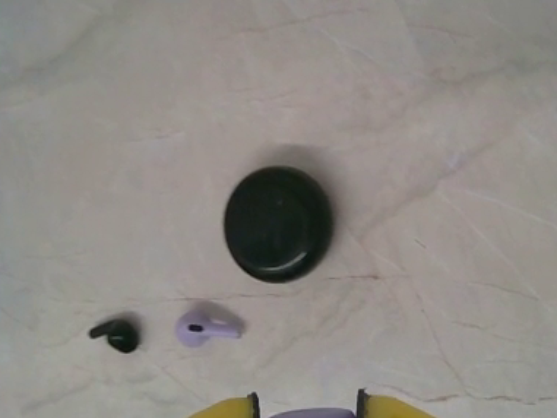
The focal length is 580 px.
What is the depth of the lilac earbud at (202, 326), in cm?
27.3
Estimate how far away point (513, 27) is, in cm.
21.1
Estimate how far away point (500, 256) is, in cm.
21.4
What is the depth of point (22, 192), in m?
0.330
